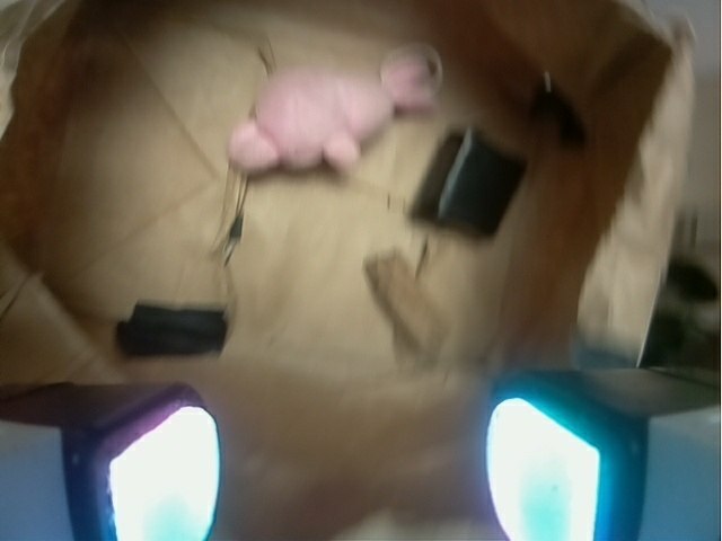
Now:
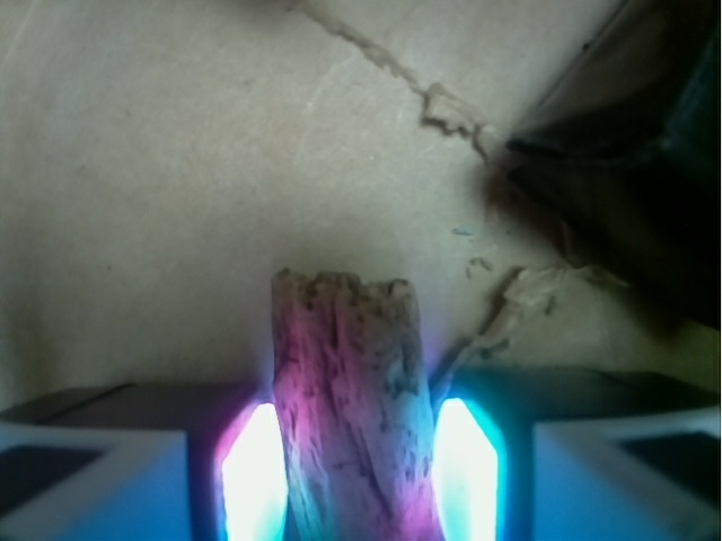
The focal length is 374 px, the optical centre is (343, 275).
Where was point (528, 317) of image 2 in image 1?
[432, 252]
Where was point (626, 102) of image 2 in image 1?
[431, 203]
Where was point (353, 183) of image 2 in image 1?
[374, 228]
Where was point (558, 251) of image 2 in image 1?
[435, 231]
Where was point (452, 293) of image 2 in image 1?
[409, 251]
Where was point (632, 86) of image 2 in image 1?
[432, 198]
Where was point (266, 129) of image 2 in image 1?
[347, 219]
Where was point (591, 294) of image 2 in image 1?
[448, 241]
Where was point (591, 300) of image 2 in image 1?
[449, 242]
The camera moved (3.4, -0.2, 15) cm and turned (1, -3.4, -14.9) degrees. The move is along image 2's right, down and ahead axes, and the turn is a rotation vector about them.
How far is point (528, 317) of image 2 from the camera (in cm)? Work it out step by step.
Same point in image 1: (432, 252)
Lens distortion: small
Corrected for the turn = (432, 252) rotated by (-1, 3.4, 14.9) degrees = (458, 285)
Parallax in x = 458 - 528 = -70 px
Pixels from centre = 458 - 343 = 115 px
Depth = (focal length * move right - pixels from centre * move ahead) / parallax = (374 * 3.4 - 115 * 15) / (-70) = (1271.6 - 1725) / (-70) = -453.4 / (-70) = 6.5 cm
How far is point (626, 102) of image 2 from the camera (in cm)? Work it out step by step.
Same point in image 1: (431, 203)
Lens distortion: too large to triangulate
Depth by eye: about 3.5 cm
